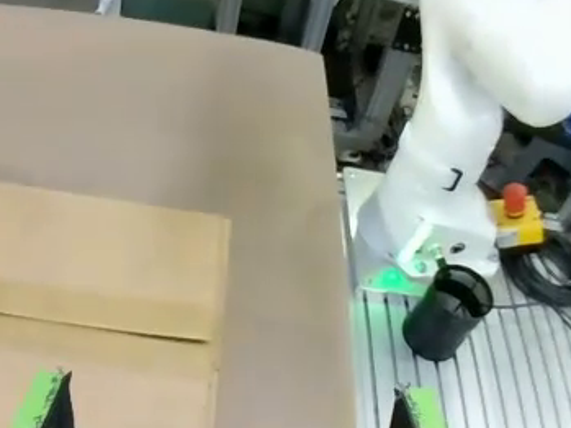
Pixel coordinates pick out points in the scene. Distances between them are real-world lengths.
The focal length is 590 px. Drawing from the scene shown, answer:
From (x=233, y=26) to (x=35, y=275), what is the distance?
1.453m

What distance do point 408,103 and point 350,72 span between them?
266 mm

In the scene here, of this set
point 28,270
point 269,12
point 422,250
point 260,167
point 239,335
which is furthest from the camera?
point 269,12

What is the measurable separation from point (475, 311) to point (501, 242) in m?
0.168

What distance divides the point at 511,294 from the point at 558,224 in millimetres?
231

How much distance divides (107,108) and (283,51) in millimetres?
309

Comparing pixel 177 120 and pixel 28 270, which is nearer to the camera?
pixel 28 270

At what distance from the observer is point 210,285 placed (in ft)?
1.385

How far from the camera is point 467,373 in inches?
28.82

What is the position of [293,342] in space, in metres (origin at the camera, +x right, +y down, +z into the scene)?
(0.009, 0.116, 0.532)

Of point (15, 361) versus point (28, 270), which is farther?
point (28, 270)

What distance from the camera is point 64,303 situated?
0.380m

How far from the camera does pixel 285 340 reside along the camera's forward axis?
20.92 inches

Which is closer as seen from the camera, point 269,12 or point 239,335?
point 239,335

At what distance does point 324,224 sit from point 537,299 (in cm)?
42.1

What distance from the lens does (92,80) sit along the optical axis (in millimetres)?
733

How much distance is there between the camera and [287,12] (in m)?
2.126

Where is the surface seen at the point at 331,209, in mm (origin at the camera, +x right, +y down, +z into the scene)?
(52, -5, 662)

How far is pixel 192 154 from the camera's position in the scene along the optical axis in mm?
674

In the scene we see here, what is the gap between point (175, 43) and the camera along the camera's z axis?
835 millimetres

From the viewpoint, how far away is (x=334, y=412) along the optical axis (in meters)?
0.492

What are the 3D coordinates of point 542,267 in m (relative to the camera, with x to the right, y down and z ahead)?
(0.409, 0.079, 0.882)

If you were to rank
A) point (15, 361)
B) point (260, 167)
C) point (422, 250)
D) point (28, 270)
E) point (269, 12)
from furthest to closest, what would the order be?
1. point (269, 12)
2. point (422, 250)
3. point (260, 167)
4. point (28, 270)
5. point (15, 361)
